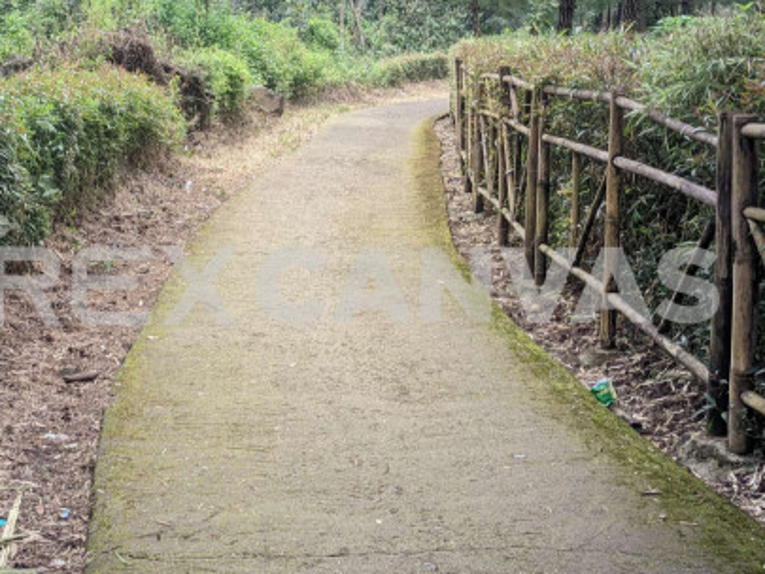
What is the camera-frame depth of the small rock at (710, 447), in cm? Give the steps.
Edges: (682, 440), (749, 465)
Real span across the view ≈ 26.2 cm
Span in pixels = √((749 − 682)² + (465 − 440)²) = 72 px
Focal length ≈ 970 px
Depth = focal length × real span ÷ span in pixels = 970 × 26.2 ÷ 72 = 353.0 cm
